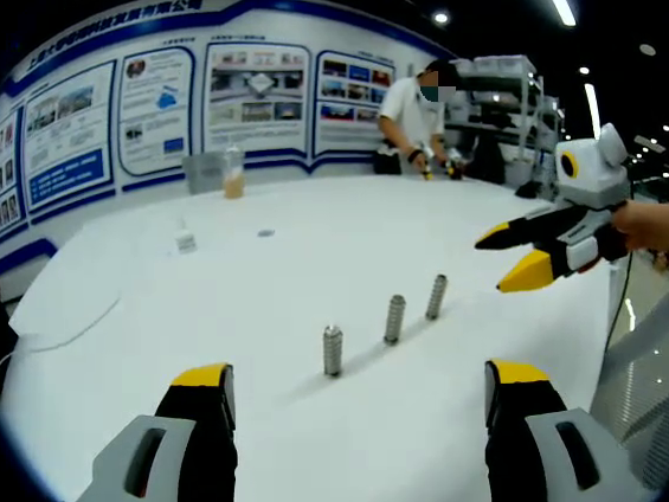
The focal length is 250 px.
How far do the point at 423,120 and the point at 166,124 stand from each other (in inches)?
76.26

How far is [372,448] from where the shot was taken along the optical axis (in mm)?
145

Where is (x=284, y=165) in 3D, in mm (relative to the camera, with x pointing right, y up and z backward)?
(-469, 788, -2200)

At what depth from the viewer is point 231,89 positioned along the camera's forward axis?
1642 mm

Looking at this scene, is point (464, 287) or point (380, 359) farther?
point (464, 287)

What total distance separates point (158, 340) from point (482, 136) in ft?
9.04

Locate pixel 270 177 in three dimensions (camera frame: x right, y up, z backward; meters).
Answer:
(-0.595, 0.674, -2.189)

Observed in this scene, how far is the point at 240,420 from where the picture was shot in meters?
0.16

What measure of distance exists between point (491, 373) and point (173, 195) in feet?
7.55

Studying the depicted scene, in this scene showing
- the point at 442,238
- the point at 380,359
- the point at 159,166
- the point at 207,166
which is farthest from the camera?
the point at 159,166

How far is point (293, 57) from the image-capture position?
68.51 inches

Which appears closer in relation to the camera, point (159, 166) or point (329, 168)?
point (159, 166)

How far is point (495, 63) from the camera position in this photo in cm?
153.1

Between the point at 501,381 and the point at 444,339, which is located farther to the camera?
the point at 444,339

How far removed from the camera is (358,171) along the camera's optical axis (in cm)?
260.7

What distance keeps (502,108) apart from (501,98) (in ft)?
0.53

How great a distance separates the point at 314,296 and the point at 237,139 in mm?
2015

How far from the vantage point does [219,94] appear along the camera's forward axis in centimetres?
161.1

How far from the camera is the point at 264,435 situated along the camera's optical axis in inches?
6.03

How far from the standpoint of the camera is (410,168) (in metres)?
1.45

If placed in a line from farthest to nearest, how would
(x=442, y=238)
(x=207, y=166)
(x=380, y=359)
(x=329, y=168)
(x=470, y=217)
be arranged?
(x=329, y=168), (x=207, y=166), (x=470, y=217), (x=442, y=238), (x=380, y=359)

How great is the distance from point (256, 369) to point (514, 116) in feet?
13.77

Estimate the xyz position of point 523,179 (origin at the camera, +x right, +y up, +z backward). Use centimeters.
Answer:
(171.4, 65.7, -174.5)
